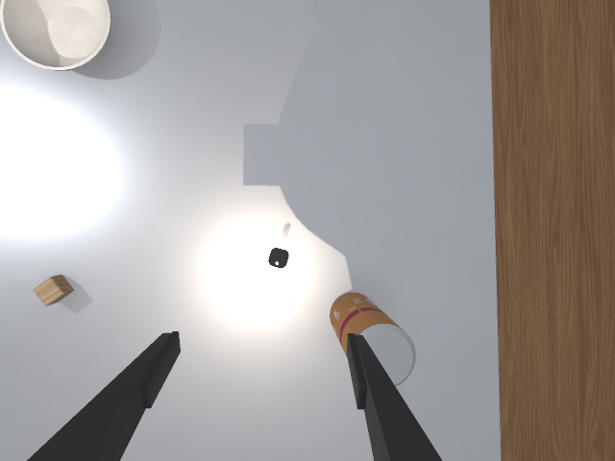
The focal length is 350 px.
Where does the can near (377, 333) sit, left or right, with respect to the gripper? -> right
How would the gripper need to translate, in its own coordinates, for its tips to touch the bowl near (57, 31)? I need it in centimetres. -> 24.9 to the left, then 15.5 up, then 33.7 forward
how far do I still have to push forward to be even with the key near (280, 251)
I need it in centimetres. Number only. -> 28.7
